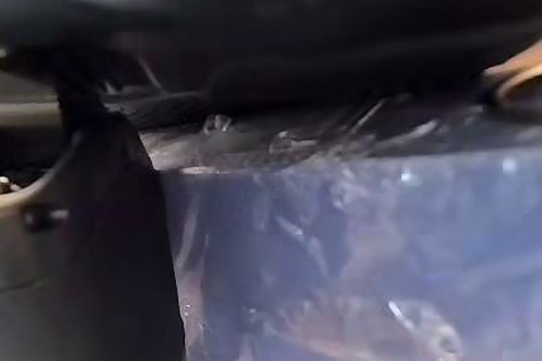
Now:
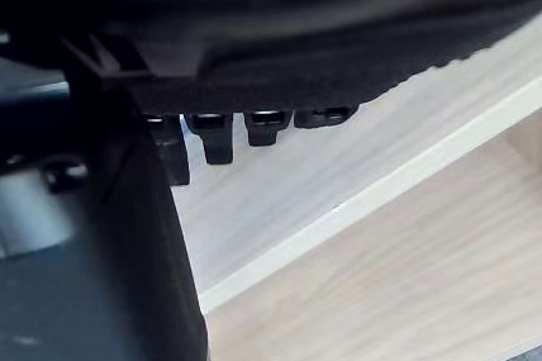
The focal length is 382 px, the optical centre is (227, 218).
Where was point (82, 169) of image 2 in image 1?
on the gripper
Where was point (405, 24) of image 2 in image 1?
on the gripper
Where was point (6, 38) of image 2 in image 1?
on the gripper
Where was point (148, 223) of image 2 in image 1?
on the gripper
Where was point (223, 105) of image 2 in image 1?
on the gripper
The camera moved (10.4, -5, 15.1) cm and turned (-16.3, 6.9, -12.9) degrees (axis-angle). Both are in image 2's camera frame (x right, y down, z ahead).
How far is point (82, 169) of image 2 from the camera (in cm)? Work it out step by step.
Match in image 1: it moves with the camera, so can't triangulate
Depth by eye ≈ 4.7 cm
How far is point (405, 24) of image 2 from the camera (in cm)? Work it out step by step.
Match in image 1: it moves with the camera, so can't triangulate
Depth by eye ≈ 5.2 cm
